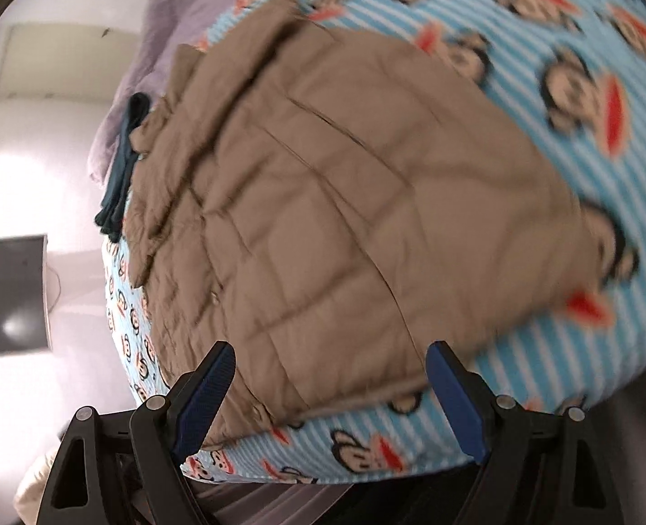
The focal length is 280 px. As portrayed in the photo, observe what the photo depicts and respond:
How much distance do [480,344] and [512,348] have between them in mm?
26

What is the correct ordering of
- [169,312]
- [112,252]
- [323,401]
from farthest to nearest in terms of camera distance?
[112,252]
[169,312]
[323,401]

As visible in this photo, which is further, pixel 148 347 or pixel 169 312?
pixel 148 347

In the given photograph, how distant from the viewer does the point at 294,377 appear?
0.20 m

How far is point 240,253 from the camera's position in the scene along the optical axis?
258mm

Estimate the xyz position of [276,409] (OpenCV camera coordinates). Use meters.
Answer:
(-0.042, 0.130, 0.221)

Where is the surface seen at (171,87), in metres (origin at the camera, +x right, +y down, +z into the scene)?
(-0.260, -0.300, 0.354)

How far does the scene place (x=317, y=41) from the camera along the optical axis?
20.2 centimetres

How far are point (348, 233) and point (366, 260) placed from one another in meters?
0.02

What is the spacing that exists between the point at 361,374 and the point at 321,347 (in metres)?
0.04

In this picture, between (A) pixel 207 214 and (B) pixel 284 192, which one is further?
(A) pixel 207 214

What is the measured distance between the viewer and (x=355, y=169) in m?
0.18

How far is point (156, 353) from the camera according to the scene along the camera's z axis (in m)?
0.43

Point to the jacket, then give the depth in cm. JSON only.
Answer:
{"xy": [337, 211], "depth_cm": 19.1}

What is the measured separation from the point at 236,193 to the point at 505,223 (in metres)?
0.23

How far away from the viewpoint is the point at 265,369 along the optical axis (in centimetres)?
22.2

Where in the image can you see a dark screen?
(20,292)

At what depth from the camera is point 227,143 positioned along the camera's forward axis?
278 mm

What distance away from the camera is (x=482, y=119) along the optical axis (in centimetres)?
12.8
